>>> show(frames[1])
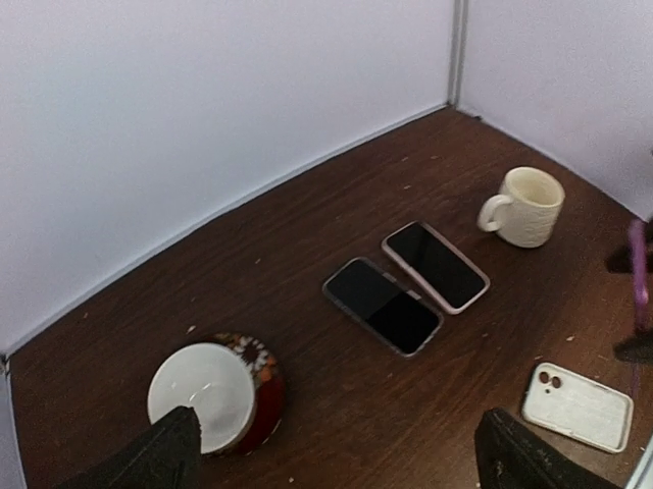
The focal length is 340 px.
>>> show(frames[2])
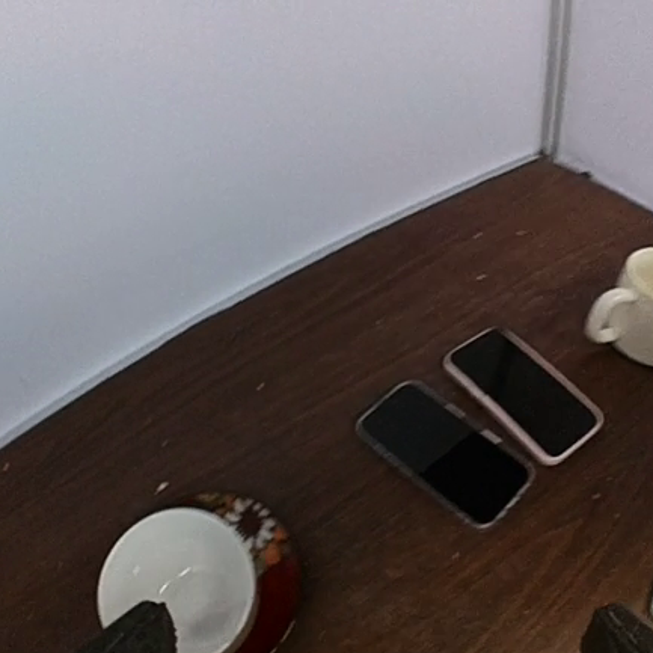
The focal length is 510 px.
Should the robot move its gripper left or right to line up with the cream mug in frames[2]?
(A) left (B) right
(B) right
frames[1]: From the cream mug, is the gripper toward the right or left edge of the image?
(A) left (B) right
(A) left
